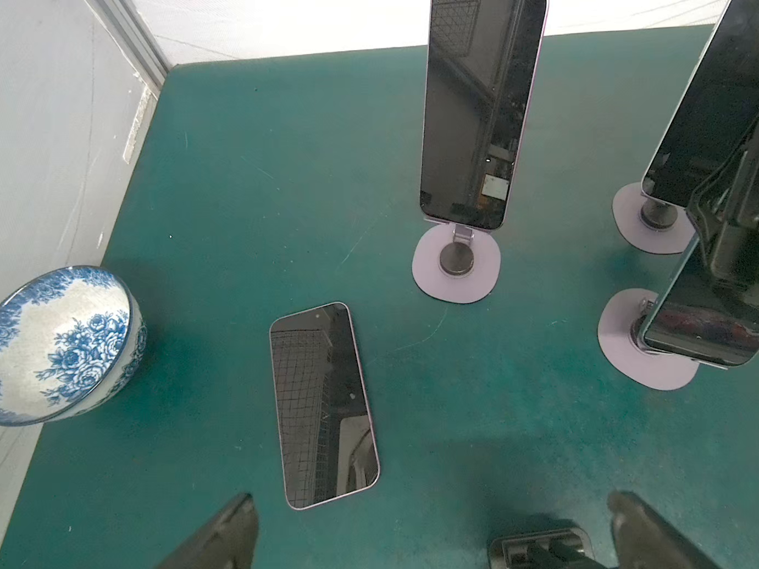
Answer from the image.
1. How much distance separates the camera from the phone at (330, 464)?
27.6 cm or so.
2. Along the approach axis only, how far from the fingertips to the blue-and-white bowl at (59, 345)?
Roughly 20.6 cm ahead of the tips.
3. How far left or right should I steer the arm to line up with the phone at (330, 464)?
7.6 cm left, approximately.
4. The blue-and-white bowl at (59, 345) left of the gripper? Write 1 for yes and 0 for no.
1
